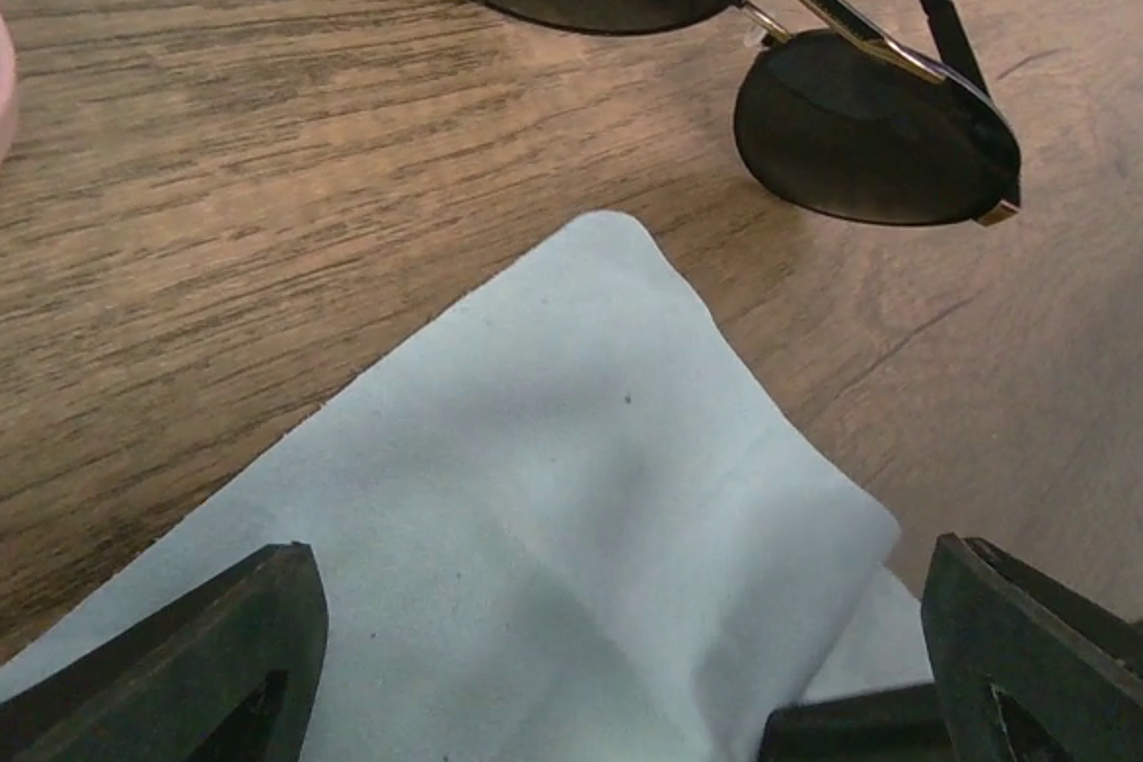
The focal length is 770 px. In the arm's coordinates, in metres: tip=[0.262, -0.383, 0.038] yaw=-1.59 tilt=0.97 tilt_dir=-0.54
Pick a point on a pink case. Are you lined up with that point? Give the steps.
Pink case: pixel (2, 78)
Spot straight below the gripper: (515, 589)
Offset right in the picture ≈ -0.074 m
Offset up in the picture ≈ 0.053 m
Picture right, in the arm's axes = (cos(yaw), sin(yaw)) = (cos(-1.59), sin(-1.59)) = (-0.019, -1.000)
Picture up, in the arm's axes = (-sin(yaw), cos(yaw)) = (1.000, -0.019)
Move = offset right × picture right + offset up × picture up = -0.074 × (-0.019, -1.000) + 0.053 × (1.000, -0.019) = (0.054, 0.073) m
New position = tip + move = (0.262, -0.383) + (0.054, 0.073) = (0.316, -0.310) m
Distance to move = √(0.054² + 0.073²) = 0.091 m
Lined up (within 0.02 m)? 0.091 ≥ 0.02, so no
